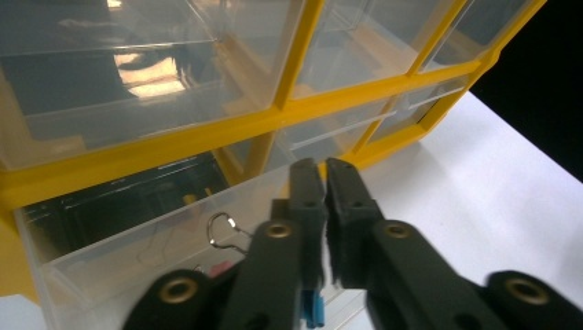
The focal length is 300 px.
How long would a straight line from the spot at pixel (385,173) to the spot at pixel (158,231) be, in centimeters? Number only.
25.3

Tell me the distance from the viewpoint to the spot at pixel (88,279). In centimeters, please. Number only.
13.7

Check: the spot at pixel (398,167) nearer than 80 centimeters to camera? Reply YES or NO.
YES.

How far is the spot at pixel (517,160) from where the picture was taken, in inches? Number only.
16.8

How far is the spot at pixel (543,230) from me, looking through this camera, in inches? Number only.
13.9

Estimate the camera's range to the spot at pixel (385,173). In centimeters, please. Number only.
32.9

